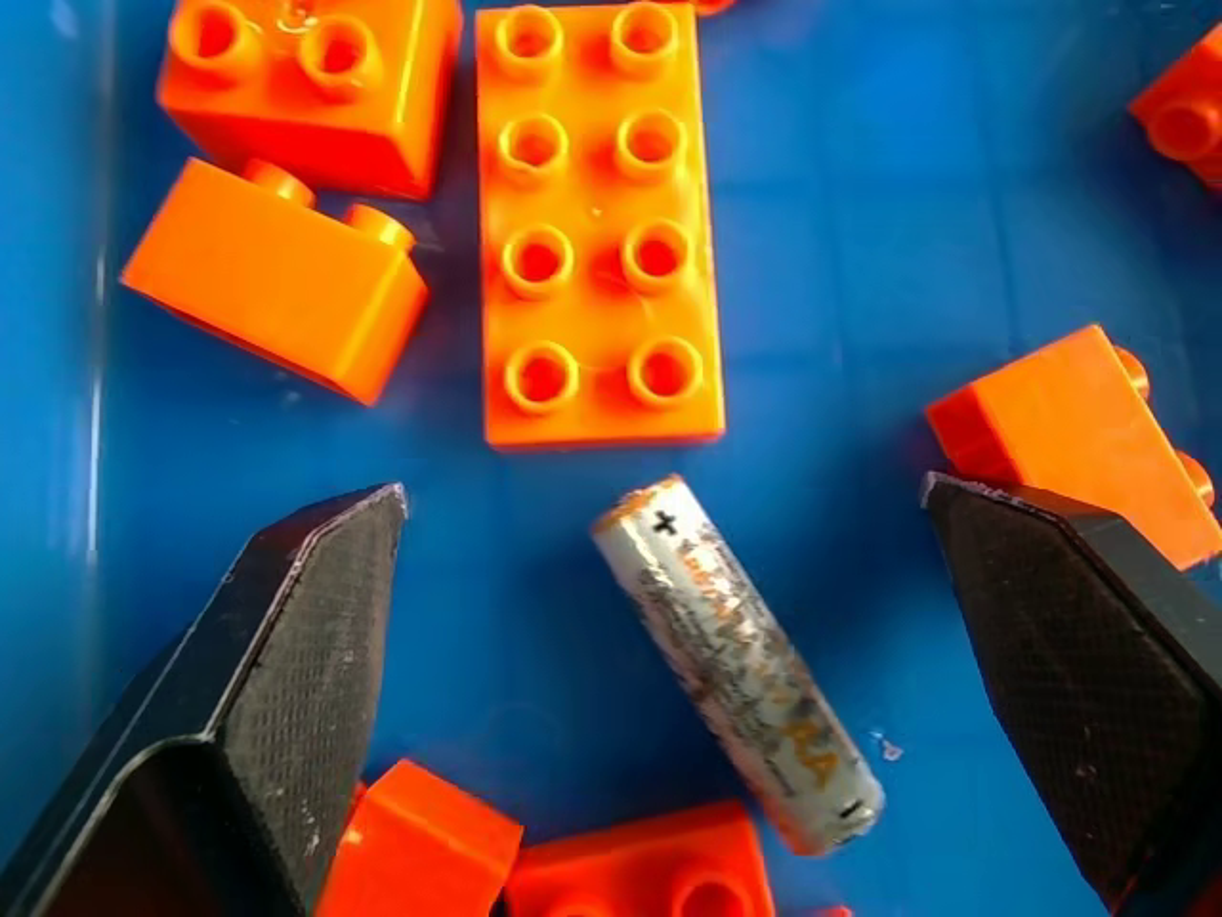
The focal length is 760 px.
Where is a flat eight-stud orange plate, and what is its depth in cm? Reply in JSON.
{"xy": [596, 214], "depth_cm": 9.3}
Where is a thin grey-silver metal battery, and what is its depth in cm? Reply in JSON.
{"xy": [736, 663], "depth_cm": 9.0}
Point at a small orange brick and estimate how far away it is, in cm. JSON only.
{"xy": [640, 864], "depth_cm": 9.2}
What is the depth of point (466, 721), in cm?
10.2
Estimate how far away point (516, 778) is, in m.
0.10
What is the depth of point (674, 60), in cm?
9.5
